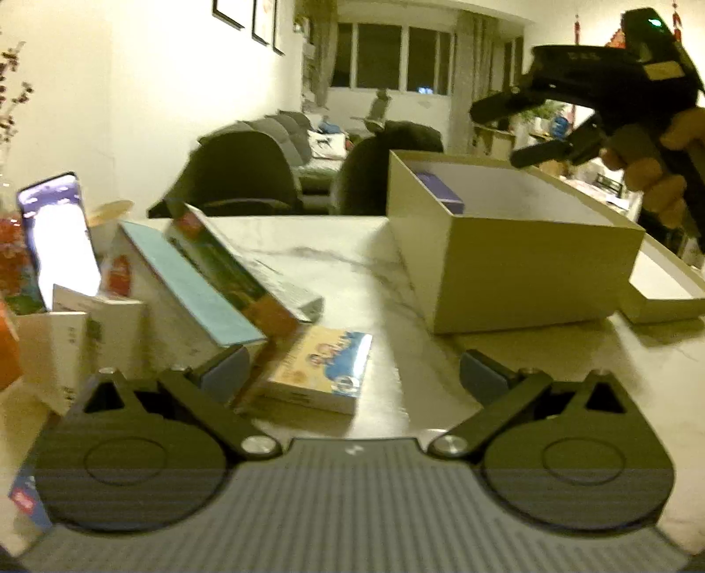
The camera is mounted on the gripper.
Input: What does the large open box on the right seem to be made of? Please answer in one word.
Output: Cardboard
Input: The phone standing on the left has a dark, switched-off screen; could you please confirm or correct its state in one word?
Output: Lit
Input: From where this photo was taken, how far away is the open beige carton at 520,273, in cm? Roughly is fine.
Output: 25
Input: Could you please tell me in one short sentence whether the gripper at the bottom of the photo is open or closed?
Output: The gripper is open.
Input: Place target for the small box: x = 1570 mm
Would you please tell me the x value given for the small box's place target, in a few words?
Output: 1570 mm
Input: What distance is the tilted teal box at 194,287 from the camera at, in cm? Roughly is fine.
Output: 17
